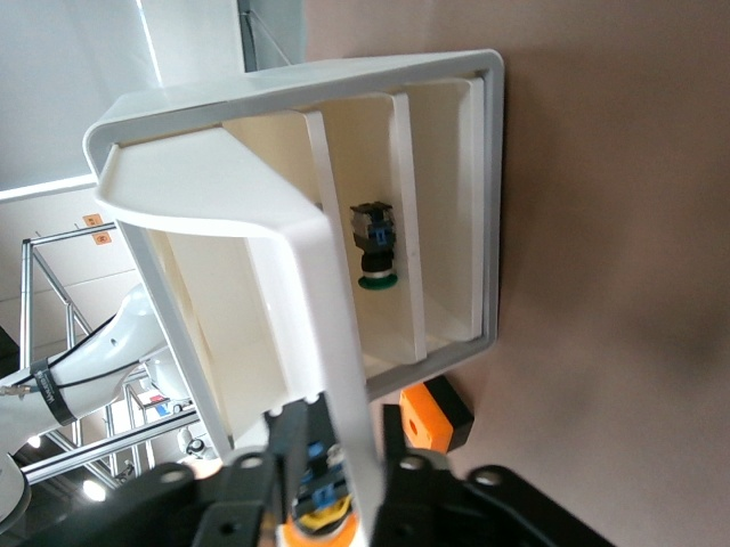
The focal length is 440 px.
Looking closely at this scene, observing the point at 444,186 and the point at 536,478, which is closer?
the point at 444,186

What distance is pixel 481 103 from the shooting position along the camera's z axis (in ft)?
1.13

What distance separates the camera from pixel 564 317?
0.36 m

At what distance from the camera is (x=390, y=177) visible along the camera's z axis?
0.37 meters

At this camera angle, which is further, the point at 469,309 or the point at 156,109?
the point at 469,309

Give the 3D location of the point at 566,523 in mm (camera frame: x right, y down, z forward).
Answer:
(43, 53, 94)

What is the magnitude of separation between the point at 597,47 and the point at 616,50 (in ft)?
0.05

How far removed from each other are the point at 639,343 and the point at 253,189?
279 millimetres

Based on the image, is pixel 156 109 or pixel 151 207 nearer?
pixel 151 207

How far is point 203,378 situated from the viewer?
0.31 metres

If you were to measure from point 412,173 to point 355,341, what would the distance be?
8.96 inches

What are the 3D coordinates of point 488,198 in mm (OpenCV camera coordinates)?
(103, -68, 377)

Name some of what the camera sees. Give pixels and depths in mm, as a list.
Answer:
- button (321,511): 176 mm

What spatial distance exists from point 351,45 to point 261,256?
0.37m

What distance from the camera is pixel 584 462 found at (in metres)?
0.39

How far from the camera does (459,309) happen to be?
460 mm

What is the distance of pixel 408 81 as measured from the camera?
304 mm

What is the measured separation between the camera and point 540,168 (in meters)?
0.34
